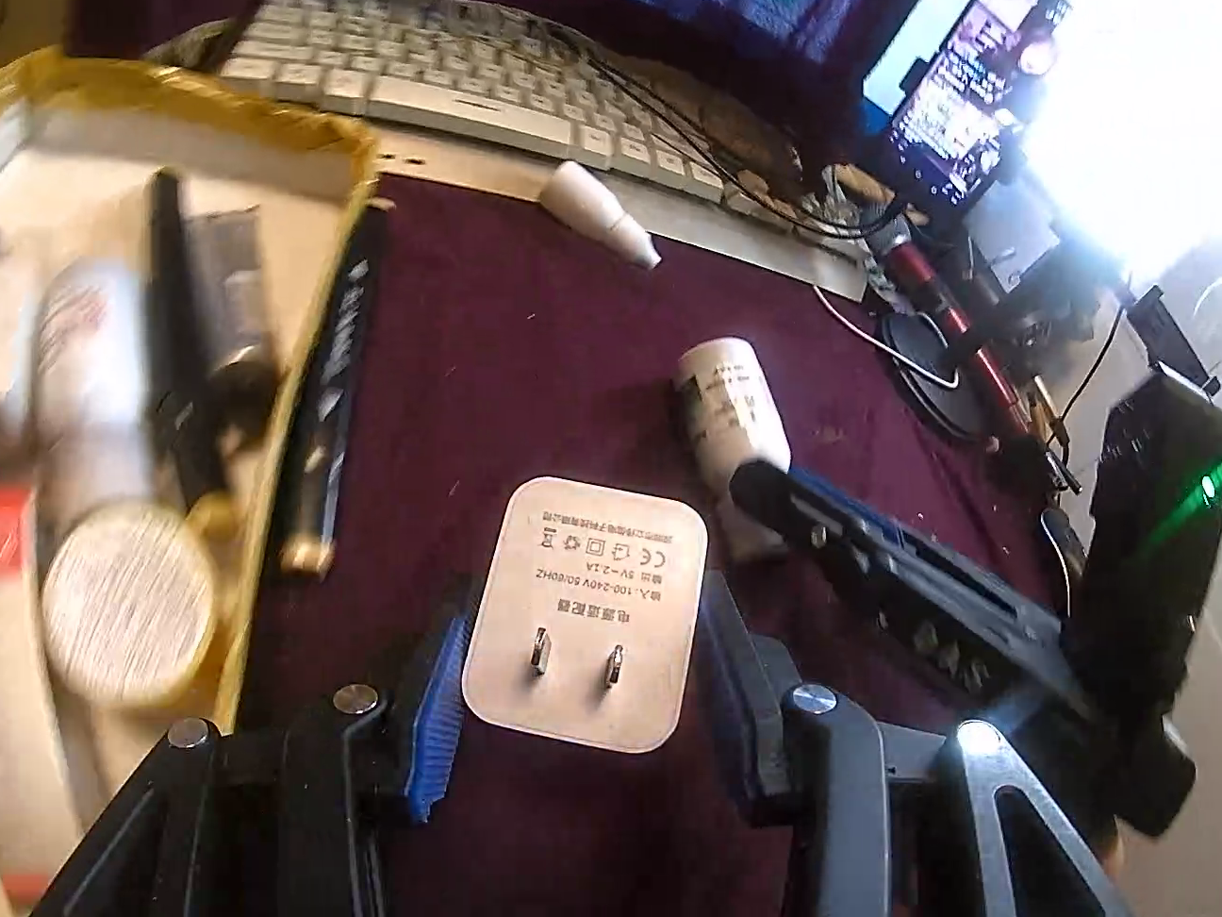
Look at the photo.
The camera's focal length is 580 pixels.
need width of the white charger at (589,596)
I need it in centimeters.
3.8 cm
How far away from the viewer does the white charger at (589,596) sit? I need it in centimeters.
9.9 cm
